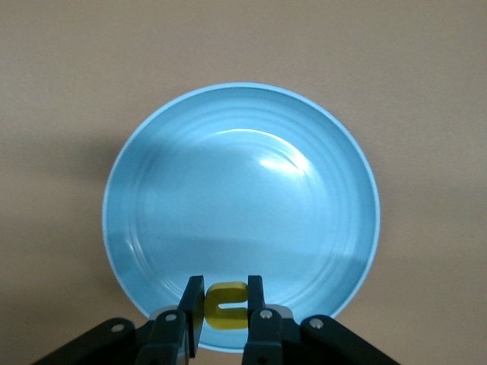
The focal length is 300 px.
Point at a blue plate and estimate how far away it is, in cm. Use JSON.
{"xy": [240, 182], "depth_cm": 22.4}
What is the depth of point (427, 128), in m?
0.226
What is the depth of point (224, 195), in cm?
22.4
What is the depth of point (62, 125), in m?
0.218
